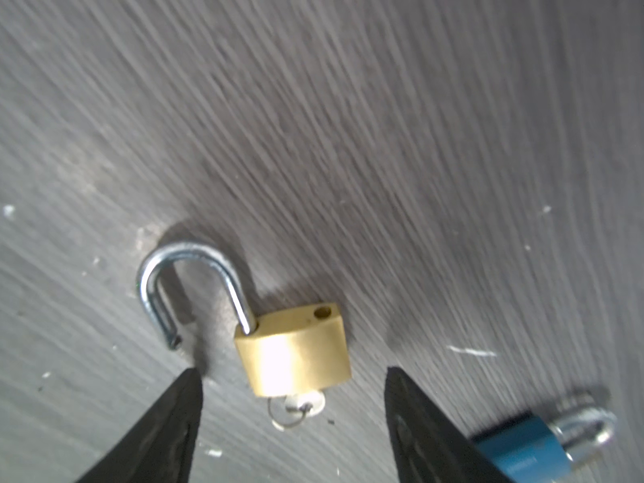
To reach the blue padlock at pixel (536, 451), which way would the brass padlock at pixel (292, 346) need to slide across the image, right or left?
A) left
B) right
B
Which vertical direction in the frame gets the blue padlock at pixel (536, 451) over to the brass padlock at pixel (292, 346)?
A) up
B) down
A
